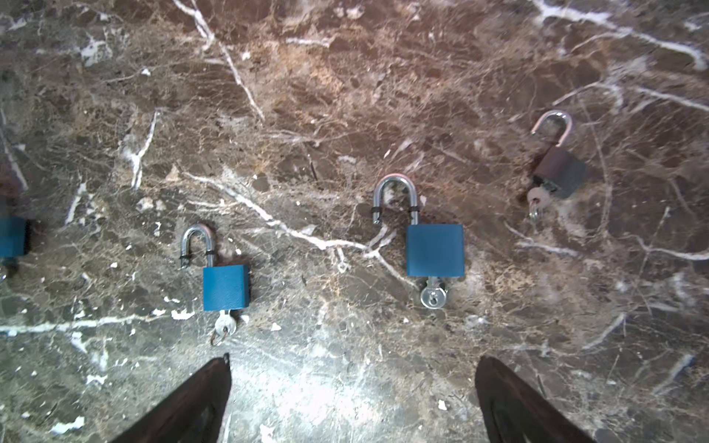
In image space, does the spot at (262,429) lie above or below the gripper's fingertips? below
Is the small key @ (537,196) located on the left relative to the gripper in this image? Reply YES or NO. NO
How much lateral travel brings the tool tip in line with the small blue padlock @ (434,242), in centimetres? 6.7 centimetres to the right
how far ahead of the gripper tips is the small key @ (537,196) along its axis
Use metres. 0.129 metres
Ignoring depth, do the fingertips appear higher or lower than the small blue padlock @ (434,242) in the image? lower
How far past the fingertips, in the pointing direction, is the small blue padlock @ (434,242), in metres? 0.108 metres
